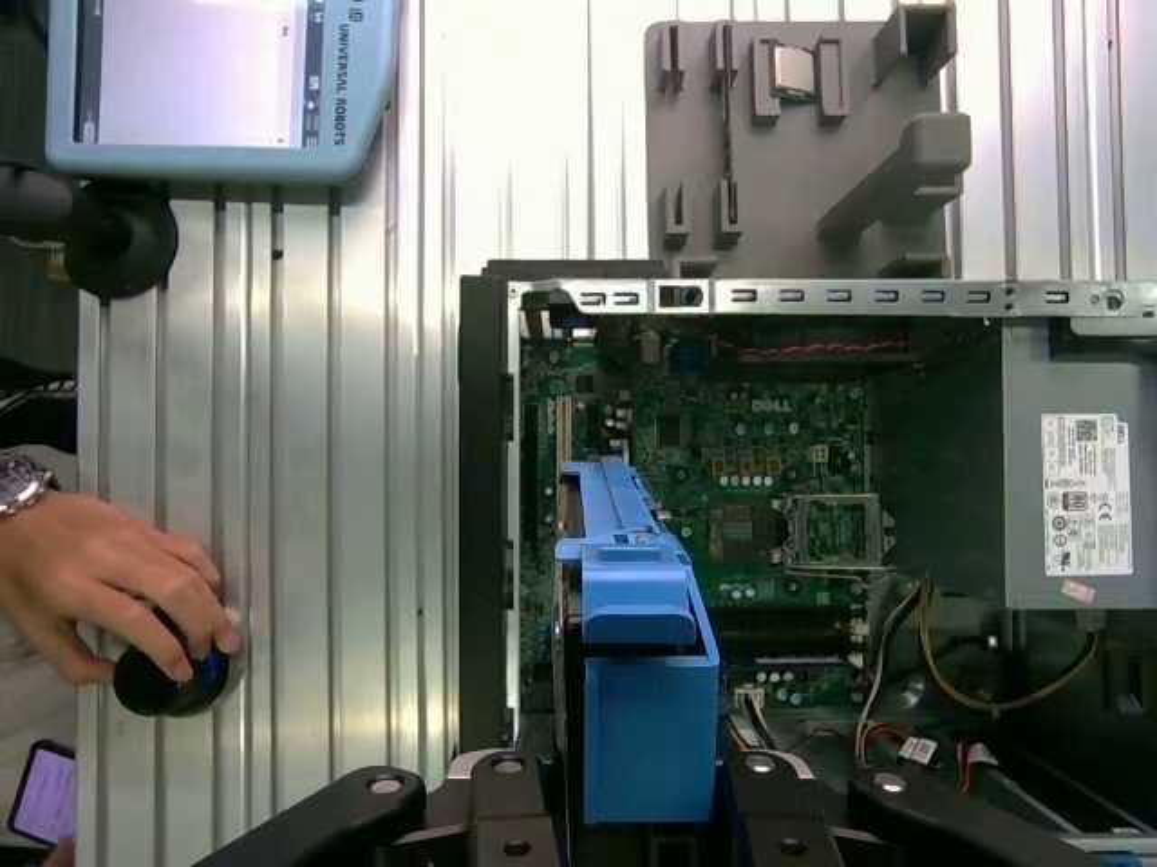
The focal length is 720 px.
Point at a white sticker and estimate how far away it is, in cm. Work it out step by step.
Location: (1081, 447)
Edges: (1084, 413), (1089, 574)
Apparent size = √((1089 − 1084)² + (574 − 413)²) = 161 px
Real size ≈ 7.7 cm
Distance = focal length × real size ÷ apparent size = 720 × 7.7 ÷ 161 = 34.4 cm
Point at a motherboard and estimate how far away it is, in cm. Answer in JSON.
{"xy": [749, 456], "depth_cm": 48.0}
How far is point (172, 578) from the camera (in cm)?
43.8
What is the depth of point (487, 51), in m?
0.51
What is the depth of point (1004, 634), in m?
0.49
